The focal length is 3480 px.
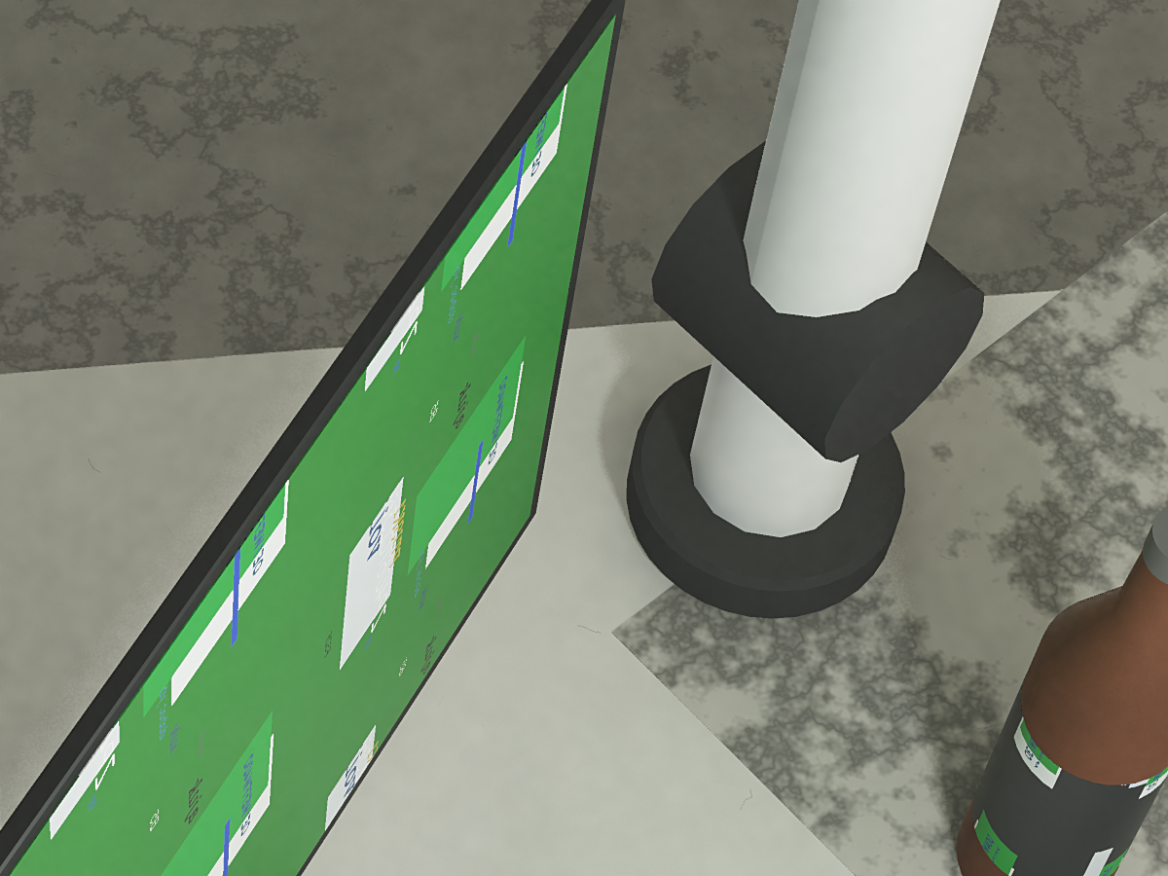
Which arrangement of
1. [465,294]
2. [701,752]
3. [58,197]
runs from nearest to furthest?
[465,294] < [701,752] < [58,197]

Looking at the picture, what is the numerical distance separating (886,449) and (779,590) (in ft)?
0.332

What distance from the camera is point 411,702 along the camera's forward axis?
152.8 cm

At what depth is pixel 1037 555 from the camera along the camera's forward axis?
177.5 cm

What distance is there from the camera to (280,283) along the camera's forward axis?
2868 mm

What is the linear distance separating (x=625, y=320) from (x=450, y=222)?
167.3cm

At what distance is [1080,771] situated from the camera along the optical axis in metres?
1.531

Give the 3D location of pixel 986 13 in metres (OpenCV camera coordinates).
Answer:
(0.163, -0.172, 1.407)

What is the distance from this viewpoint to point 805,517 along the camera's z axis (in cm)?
171.4

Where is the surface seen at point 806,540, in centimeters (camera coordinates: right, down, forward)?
(11.0, 5.1, 172.4)

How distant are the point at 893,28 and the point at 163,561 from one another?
0.518 m

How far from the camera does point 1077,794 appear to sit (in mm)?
1548

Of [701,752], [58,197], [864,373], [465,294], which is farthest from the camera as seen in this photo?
[58,197]

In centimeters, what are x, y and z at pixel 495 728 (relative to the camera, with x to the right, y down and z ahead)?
(-4.3, 14.1, 169.0)

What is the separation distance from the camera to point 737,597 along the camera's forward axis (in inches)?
67.72

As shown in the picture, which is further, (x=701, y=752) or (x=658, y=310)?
(x=658, y=310)

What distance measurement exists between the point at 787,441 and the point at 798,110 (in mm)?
231

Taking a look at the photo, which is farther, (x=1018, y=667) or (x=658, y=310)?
(x=658, y=310)

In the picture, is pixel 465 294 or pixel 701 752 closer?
pixel 465 294

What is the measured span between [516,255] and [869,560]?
0.463 m

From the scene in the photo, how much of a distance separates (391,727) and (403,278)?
0.364 metres

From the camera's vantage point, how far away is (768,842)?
5.484 ft

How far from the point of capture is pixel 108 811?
1.144 m
